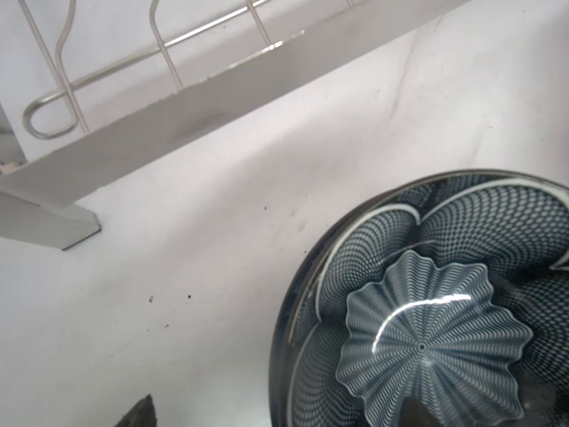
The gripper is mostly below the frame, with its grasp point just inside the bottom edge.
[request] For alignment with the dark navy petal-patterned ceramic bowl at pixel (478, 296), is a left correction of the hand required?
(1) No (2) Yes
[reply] 1
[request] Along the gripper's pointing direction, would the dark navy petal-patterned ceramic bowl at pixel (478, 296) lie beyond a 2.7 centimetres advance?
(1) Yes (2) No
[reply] 1
